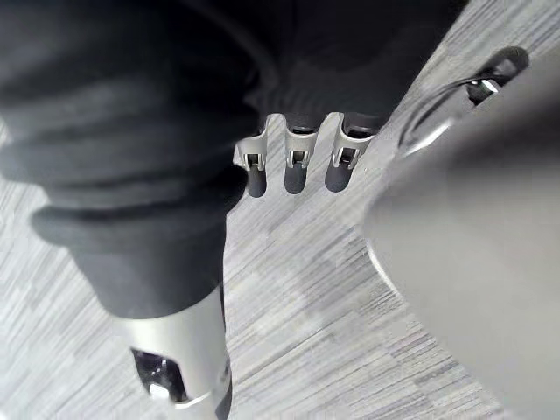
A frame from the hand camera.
Input: The surface at 224,406 to the surface at 539,281, how far (cm)? No need to be exact. Number only.
Output: 10
Input: What's the camera's distance to the surface at 374,118 (cm)? No need to be exact. Number only.
Output: 12
Input: Is the surface at 188,51 at less than 8.4 centimetres from the camera?
Output: Yes.
Input: Guess how far the surface at 297,211 is from the lens. In cm, please. No need to be exact. Number only.
Output: 60
Input: Calculate the distance from the surface at 297,211 to the surface at 437,358. In cm, please. No need to be exact. Number only.
Output: 41
Input: Give the depth of the surface at 539,281 relative to the camera. In cm, please. No need to be exact. Number only.
Output: 8
Input: What's the camera depth reading for the surface at 224,406 (cm)? No need to be exact. Number only.
Output: 7
